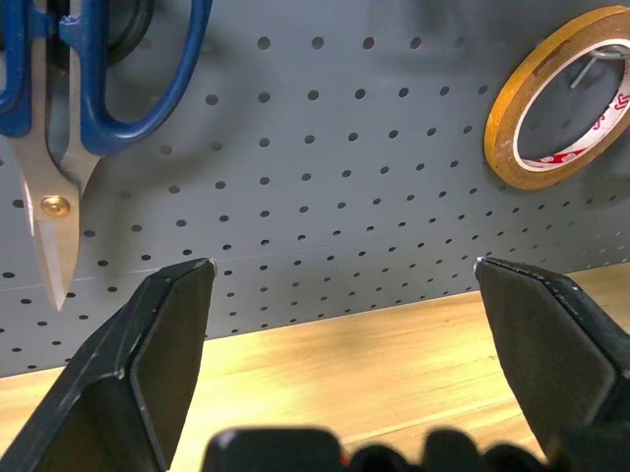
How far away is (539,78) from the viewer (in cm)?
20.1

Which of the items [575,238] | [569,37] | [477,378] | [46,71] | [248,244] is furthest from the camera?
[575,238]

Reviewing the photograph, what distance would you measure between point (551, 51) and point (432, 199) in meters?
0.106

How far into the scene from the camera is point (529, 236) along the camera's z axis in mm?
329

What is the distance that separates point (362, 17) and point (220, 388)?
0.852 ft

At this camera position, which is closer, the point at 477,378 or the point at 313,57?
the point at 313,57

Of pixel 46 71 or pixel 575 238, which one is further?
pixel 575 238

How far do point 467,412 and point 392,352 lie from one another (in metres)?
0.069

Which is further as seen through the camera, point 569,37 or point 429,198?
point 429,198

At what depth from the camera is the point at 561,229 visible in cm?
33.3

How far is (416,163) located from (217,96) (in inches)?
4.91

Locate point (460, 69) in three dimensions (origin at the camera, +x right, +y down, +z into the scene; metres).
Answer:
(0.075, -0.089, 0.200)

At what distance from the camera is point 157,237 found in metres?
0.231

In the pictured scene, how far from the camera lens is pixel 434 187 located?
25.7 cm

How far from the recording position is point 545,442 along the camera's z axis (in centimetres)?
7.6

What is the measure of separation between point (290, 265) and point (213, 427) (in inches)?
4.93

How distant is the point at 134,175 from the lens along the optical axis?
0.652 ft

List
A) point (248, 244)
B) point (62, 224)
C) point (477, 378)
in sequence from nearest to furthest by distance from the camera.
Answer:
point (62, 224)
point (248, 244)
point (477, 378)

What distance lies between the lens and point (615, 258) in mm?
396

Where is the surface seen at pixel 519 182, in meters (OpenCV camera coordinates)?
(0.135, -0.038, 0.255)

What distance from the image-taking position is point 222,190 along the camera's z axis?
0.219 metres

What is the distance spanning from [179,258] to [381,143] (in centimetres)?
14.3

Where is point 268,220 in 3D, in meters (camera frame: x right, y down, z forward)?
(-0.029, -0.012, 0.243)
